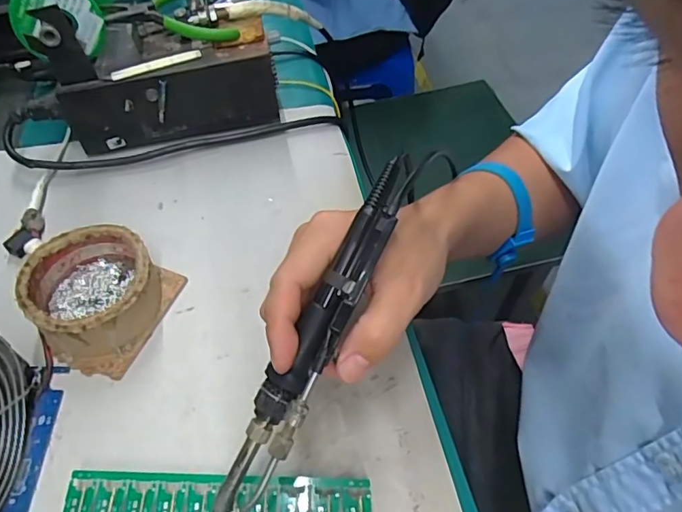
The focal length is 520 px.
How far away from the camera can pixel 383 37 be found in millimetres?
984

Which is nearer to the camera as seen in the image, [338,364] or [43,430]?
[338,364]

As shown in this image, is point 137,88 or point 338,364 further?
point 137,88

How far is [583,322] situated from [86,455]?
339 millimetres

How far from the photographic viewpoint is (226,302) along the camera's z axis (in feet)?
1.20

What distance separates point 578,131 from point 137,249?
318mm

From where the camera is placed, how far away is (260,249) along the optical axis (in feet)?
1.28

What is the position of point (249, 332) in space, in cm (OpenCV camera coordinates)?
(-6.4, 5.2, 35.3)

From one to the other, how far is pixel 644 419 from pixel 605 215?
0.12 metres

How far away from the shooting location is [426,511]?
293 millimetres

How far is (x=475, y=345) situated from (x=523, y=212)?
0.24m

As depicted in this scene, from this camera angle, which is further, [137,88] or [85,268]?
[137,88]

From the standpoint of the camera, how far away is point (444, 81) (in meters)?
2.03

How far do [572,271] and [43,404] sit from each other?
37.2cm

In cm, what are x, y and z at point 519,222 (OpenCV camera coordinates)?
(13.2, -2.6, 40.0)

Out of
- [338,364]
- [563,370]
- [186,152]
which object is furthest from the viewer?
[186,152]

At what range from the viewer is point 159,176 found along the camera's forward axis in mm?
430

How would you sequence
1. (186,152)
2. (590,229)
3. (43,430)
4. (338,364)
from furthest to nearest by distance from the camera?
(186,152), (590,229), (43,430), (338,364)

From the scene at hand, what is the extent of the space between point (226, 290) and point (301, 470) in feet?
0.44

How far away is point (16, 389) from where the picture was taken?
0.955ft

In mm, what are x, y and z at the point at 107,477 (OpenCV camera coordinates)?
(-131, 124, 282)

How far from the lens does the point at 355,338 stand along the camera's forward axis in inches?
10.63

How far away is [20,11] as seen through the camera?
366 mm
